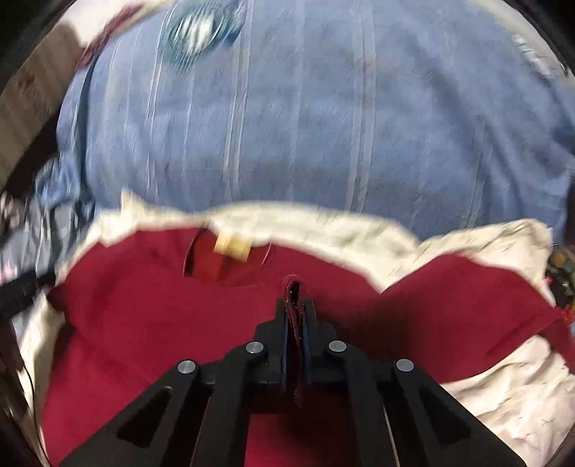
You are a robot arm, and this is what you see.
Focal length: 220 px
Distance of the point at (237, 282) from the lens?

21.5 cm

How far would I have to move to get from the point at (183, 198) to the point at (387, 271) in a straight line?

29.1 cm

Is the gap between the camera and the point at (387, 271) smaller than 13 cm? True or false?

false

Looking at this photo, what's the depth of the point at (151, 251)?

23.8 cm

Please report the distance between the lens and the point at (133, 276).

20.5 cm

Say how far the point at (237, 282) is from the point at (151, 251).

12.7 cm

